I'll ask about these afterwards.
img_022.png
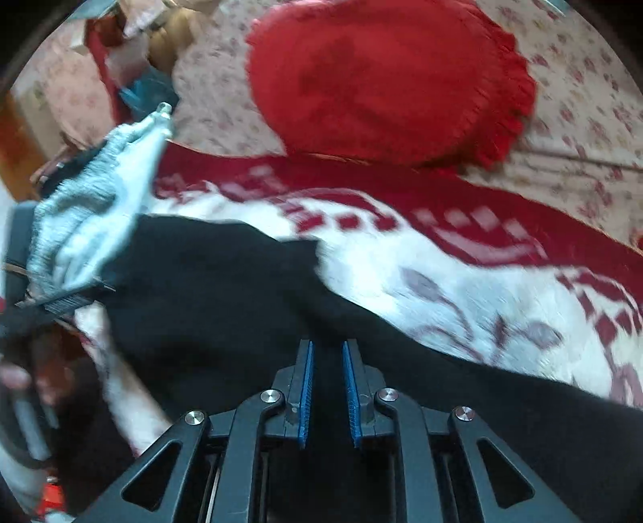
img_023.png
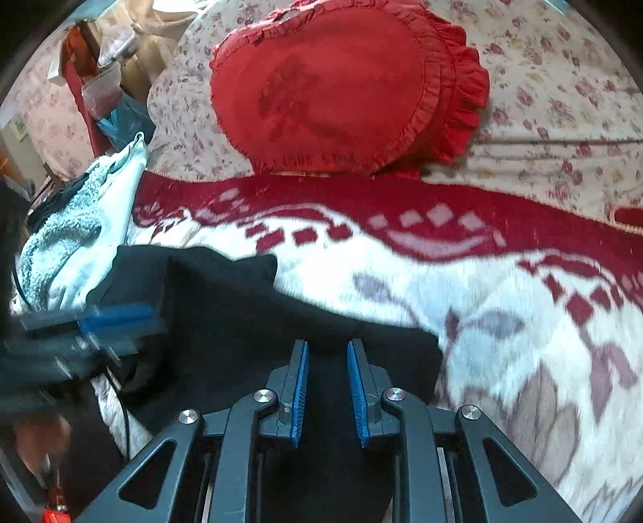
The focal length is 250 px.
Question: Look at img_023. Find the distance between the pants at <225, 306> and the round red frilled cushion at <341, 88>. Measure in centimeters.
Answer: The 3D distance between the pants at <225, 306> and the round red frilled cushion at <341, 88> comes to 26.5 cm.

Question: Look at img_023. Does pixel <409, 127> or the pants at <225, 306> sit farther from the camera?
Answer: Measured from the camera, the farther of pixel <409, 127> and the pants at <225, 306> is pixel <409, 127>.

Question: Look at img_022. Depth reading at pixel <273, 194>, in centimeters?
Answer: Pixel <273, 194> sits 25.5 cm from the camera.

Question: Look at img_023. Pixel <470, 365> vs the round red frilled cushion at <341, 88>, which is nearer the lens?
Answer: Out of pixel <470, 365> and the round red frilled cushion at <341, 88>, closest to the camera is pixel <470, 365>.

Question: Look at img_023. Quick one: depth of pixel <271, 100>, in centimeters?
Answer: The camera depth at pixel <271, 100> is 26.0 cm.

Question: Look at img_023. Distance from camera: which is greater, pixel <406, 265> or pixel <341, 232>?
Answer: From the camera's viewpoint, the farther of pixel <406, 265> and pixel <341, 232> is pixel <341, 232>.

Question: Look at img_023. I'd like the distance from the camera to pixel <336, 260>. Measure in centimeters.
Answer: Pixel <336, 260> appears at a camera distance of 19.1 cm.

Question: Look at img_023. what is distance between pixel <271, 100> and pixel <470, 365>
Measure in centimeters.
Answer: In the real scene, pixel <271, 100> and pixel <470, 365> are separated by 35.9 cm, point to point.

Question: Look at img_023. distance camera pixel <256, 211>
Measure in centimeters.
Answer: From the lens, pixel <256, 211> is about 27.1 cm away.

